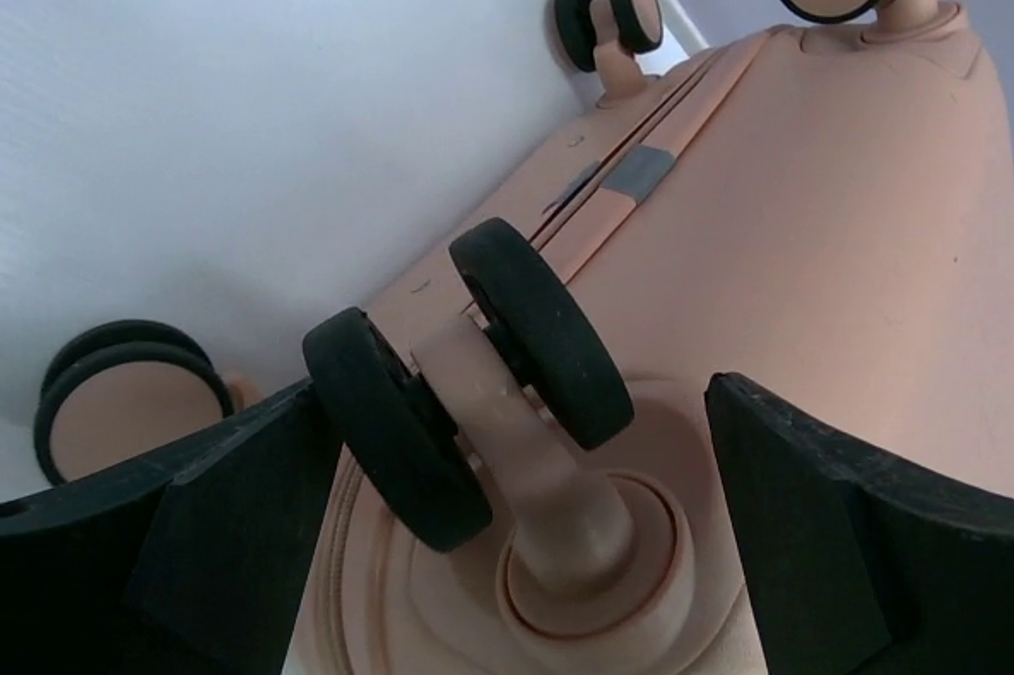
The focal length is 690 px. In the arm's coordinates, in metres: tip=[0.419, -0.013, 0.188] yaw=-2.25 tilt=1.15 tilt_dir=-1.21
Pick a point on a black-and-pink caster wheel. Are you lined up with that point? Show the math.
Black-and-pink caster wheel: pixel (496, 373)
Where the gripper would land if lowered vertically: (211, 330)
Error right in the picture: about -0.022 m, after correcting for the viewing angle (in raw pixels, the point is right of the landing spot)
Error up in the picture: about 0.000 m
Picture right, in the arm's axes = (cos(yaw), sin(yaw)) = (cos(-2.25), sin(-2.25)) = (-0.628, -0.778)
Picture up, in the arm's axes = (-sin(yaw), cos(yaw)) = (0.778, -0.628)
Move = error right * picture right + error up * picture up = -0.022 * (-0.628, -0.778) + 0.000 * (0.778, -0.628) = (0.014, 0.017) m
New position = tip + move = (0.419, -0.013) + (0.014, 0.017) = (0.433, 0.004) m
Length of the move = sqrt(0.014^2 + 0.017^2) = 0.022 m
Lined up (within 0.02 m)? 0.022 >= 0.02, so no
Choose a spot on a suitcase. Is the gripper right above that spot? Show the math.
Suitcase: pixel (855, 226)
Where the gripper would land if lowered vertically: (211, 330)
Error right in the picture: about 0.109 m
Error up in the picture: about 0.033 m
Picture right, in the arm's axes = (cos(yaw), sin(yaw)) = (cos(-2.25), sin(-2.25)) = (-0.628, -0.778)
Picture up, in the arm's axes = (-sin(yaw), cos(yaw)) = (0.778, -0.628)
Move = error right * picture right + error up * picture up = 0.109 * (-0.628, -0.778) + 0.033 * (0.778, -0.628) = (-0.043, -0.106) m
New position = tip + move = (0.419, -0.013) + (-0.043, -0.106) = (0.376, -0.119) m
Length of the move = sqrt((-0.043)^2 + (-0.106)^2) = 0.114 m
Lined up (within 0.02 m)? 0.114 >= 0.02, so no
